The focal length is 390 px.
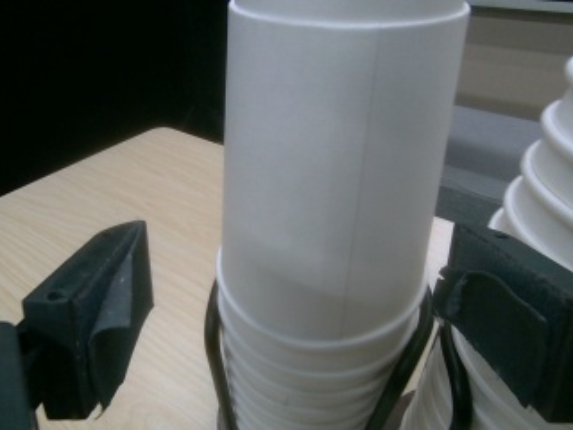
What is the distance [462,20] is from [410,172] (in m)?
0.041

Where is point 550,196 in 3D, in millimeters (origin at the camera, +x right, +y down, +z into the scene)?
(77, -6, 119)

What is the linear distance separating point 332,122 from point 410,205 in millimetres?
38

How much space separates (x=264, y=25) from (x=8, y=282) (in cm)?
37.9

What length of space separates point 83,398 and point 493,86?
5.392 feet

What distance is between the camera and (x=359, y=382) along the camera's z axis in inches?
5.89

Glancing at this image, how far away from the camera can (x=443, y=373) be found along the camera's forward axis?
154 millimetres

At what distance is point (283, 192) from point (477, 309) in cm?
5.6

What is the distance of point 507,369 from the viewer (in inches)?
3.10

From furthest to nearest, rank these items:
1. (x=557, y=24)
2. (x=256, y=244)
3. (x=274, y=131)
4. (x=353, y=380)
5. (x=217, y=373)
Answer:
(x=557, y=24)
(x=217, y=373)
(x=353, y=380)
(x=256, y=244)
(x=274, y=131)

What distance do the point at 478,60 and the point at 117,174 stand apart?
54.01 inches

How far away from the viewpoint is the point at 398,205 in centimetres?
11.7

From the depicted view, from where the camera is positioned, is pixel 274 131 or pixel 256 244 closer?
pixel 274 131

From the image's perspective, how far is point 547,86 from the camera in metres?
1.337

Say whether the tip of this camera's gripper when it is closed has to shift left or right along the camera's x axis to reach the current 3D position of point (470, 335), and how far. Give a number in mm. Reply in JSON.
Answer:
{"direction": "right", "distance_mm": 40}

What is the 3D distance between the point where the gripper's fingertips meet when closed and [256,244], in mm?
18

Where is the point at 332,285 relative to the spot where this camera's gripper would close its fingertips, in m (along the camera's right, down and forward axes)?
(0.013, 0.016, 0.012)

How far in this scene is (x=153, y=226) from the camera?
1.381 feet

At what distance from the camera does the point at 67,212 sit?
43.7 cm

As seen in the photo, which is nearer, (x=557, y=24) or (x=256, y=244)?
(x=256, y=244)

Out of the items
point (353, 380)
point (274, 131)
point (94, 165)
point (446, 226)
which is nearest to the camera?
point (274, 131)

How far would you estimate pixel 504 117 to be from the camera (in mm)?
1465

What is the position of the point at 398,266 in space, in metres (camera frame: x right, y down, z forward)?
(0.036, 0.017, 0.129)

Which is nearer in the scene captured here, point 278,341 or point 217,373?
point 278,341

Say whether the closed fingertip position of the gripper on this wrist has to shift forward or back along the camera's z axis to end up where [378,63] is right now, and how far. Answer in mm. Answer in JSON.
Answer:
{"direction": "back", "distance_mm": 19}

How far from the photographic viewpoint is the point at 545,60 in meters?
1.301

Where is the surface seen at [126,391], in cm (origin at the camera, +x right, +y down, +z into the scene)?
(-11.4, 12.6, 27.0)
